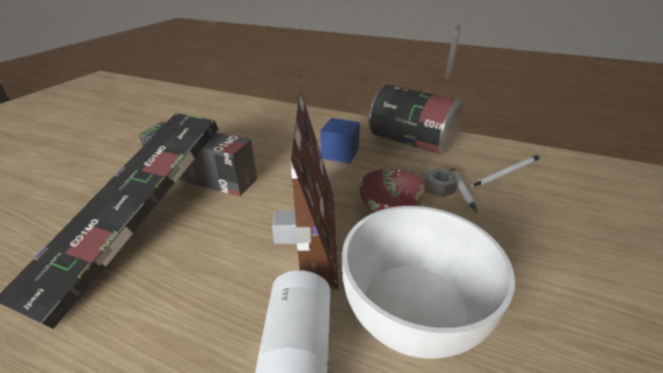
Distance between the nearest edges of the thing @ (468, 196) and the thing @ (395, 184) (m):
0.05 m
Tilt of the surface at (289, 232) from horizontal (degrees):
90 deg
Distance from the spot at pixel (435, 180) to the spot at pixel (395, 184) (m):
0.05 m
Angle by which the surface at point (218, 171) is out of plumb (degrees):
0 deg
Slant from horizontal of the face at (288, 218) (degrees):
0 deg
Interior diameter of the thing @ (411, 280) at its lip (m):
0.11 m
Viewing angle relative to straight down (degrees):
55 deg
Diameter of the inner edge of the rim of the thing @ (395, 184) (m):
0.07 m
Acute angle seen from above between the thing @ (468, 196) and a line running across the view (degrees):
88 deg
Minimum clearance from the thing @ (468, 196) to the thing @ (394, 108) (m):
0.03 m
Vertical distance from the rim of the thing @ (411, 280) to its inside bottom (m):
0.05 m
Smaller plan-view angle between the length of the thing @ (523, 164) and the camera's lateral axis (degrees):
31 deg
